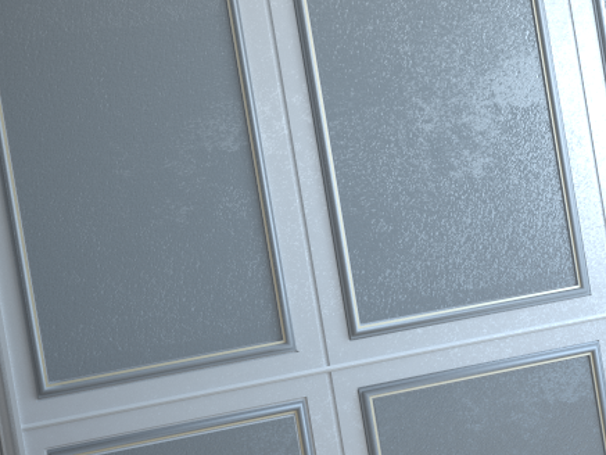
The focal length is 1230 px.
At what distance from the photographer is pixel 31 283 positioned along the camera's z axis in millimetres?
3733

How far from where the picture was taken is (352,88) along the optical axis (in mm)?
3991

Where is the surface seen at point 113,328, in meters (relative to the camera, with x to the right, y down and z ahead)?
(-0.59, 0.31, 3.79)

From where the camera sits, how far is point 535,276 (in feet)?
13.5

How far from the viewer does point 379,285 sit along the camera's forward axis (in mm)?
3992

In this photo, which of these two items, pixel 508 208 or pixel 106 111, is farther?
pixel 508 208

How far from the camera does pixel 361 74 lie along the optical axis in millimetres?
4000

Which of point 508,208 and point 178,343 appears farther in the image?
point 508,208

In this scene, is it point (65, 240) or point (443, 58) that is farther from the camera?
point (443, 58)

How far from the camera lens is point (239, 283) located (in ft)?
12.8

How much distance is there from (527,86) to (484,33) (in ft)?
0.75

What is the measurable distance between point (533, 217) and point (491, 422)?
2.28ft

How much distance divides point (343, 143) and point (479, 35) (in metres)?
0.59

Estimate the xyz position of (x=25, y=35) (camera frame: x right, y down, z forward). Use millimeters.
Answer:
(-852, -590, 3756)

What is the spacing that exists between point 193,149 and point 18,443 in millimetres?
1052

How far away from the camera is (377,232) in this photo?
400 cm

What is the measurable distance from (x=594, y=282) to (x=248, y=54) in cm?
139

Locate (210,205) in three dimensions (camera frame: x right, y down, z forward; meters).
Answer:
(-0.29, -0.07, 3.87)

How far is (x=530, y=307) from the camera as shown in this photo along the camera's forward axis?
4111 millimetres

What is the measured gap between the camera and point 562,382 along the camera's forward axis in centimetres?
413

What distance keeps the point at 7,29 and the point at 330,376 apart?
4.87 ft
